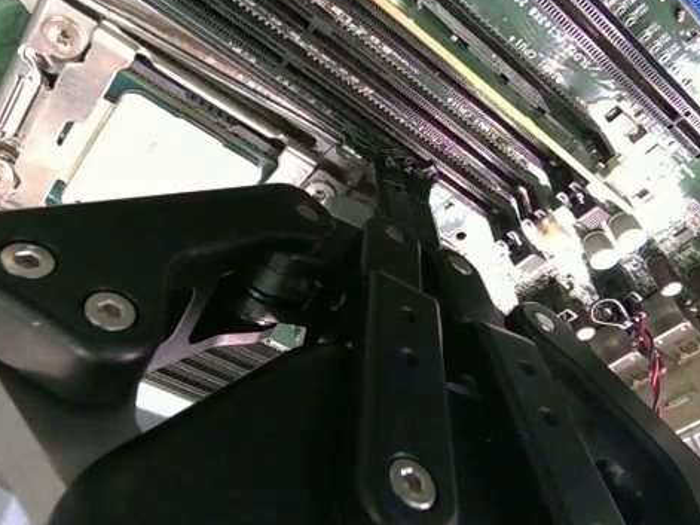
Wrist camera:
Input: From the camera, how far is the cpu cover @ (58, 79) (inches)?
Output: About 5 inches
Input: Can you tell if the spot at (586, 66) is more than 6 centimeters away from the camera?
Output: Yes
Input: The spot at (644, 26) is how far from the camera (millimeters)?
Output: About 129 millimeters
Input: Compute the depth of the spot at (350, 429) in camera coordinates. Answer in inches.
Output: About 3 inches
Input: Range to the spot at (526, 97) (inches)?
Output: About 6 inches
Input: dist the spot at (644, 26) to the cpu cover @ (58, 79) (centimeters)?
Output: About 13 centimeters
